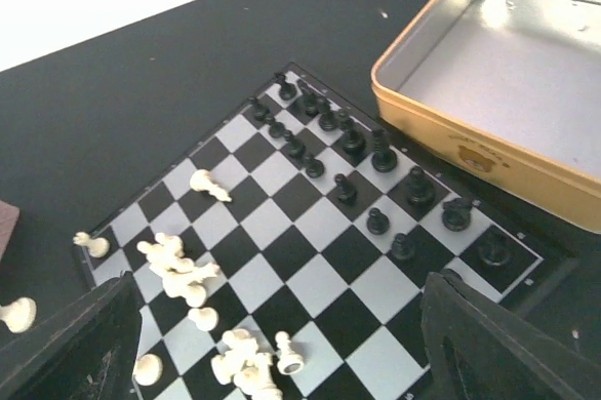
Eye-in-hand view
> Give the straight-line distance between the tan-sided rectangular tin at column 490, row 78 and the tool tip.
That's about 30.0 cm.
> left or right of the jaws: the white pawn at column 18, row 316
Left for the white pawn at column 18, row 316.
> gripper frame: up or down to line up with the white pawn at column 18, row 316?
Shift down.
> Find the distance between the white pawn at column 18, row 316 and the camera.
23.4 cm from the camera.
